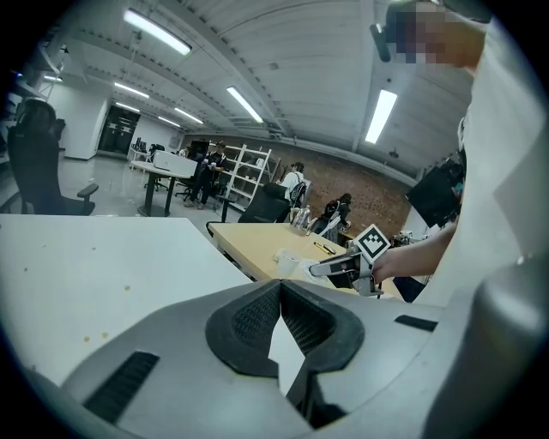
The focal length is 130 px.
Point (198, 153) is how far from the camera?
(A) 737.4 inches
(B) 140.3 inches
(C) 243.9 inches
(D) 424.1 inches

B

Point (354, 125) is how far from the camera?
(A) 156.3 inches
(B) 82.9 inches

B

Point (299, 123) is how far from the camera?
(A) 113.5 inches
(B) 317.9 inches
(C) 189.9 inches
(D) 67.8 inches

A

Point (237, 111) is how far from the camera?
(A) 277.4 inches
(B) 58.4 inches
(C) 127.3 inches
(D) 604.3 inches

C

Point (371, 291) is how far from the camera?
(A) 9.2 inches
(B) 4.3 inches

A

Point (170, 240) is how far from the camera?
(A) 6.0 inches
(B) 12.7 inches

B

